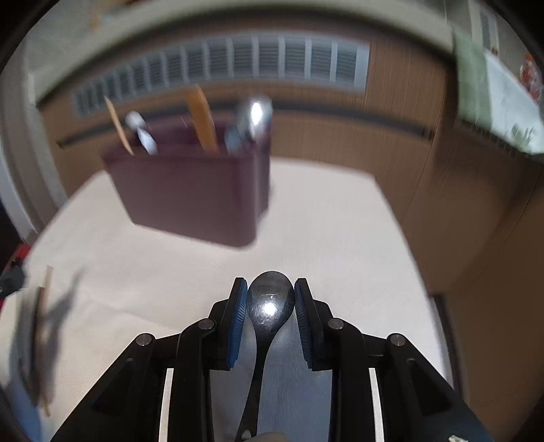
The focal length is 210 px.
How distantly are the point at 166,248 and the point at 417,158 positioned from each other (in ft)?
1.360

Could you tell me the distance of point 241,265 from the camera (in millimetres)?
191

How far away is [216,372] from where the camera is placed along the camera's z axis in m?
0.119

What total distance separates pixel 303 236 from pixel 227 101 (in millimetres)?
238

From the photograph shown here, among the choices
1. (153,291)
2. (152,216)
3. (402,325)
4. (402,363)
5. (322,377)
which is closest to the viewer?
(402,363)

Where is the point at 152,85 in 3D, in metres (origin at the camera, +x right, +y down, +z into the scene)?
(-0.201, -0.247, 0.249)

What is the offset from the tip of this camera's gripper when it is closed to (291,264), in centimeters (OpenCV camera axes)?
(1.9, -0.5, 6.4)

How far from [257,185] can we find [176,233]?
0.358 ft

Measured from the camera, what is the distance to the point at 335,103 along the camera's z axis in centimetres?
26.4

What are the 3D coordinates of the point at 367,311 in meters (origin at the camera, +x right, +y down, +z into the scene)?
(0.082, 0.068, 0.155)

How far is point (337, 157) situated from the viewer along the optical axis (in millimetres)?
323

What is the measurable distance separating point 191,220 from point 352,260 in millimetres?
163

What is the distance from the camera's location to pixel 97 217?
0.792ft

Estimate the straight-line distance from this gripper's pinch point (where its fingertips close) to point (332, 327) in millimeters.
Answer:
59

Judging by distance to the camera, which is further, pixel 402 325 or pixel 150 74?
pixel 150 74

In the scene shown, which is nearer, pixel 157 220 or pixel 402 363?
pixel 402 363

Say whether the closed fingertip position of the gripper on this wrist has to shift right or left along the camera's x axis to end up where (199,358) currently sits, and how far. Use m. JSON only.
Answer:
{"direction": "left", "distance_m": 0.025}

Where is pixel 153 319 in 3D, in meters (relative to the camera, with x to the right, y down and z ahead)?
(-0.098, 0.075, 0.144)

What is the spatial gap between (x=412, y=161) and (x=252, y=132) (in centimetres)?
30.1

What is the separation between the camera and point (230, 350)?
69 mm

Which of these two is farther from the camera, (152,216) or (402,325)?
(152,216)

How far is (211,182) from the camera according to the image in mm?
158

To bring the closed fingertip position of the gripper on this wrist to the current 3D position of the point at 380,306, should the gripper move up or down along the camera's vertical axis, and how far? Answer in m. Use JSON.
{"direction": "down", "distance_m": 0.030}

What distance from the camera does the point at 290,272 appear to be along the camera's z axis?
186mm

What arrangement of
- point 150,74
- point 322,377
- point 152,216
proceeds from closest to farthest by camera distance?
1. point 322,377
2. point 152,216
3. point 150,74

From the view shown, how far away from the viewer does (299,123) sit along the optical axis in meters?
0.294

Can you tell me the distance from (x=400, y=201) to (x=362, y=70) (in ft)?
0.842
